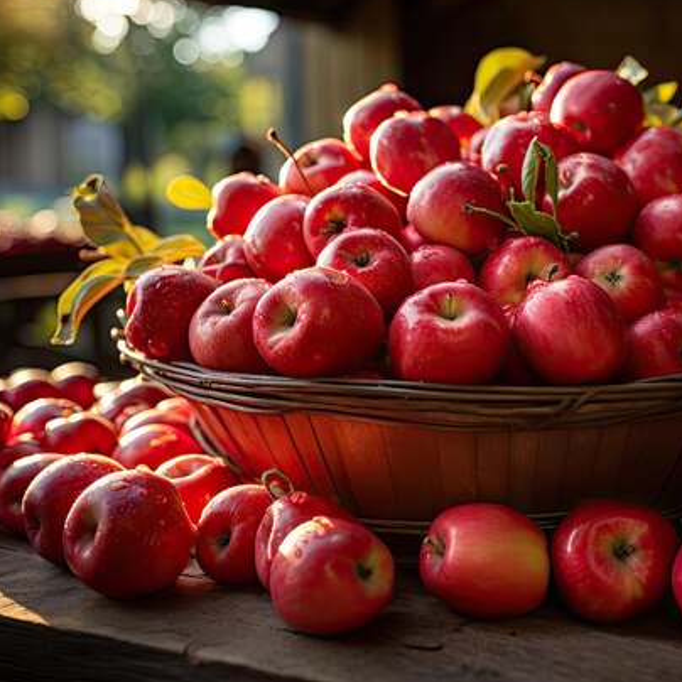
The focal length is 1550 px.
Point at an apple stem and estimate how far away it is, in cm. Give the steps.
Location: (291, 156)
Opposite edges: (269, 129), (313, 194)
Apparent span = √((313 - 269)² + (194 - 129)²) = 78 px
Real span ≈ 4.9 cm
Distance = focal length × real span / apparent span = 1550 × 4.9 / 78 = 97.4 cm
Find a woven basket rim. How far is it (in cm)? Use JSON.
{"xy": [508, 399], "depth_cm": 78.4}
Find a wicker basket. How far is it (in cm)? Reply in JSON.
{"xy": [495, 433], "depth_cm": 80.6}
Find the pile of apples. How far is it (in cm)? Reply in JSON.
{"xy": [490, 250], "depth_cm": 91.2}
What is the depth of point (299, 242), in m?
0.919
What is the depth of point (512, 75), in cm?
112.8
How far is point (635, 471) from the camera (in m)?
0.846
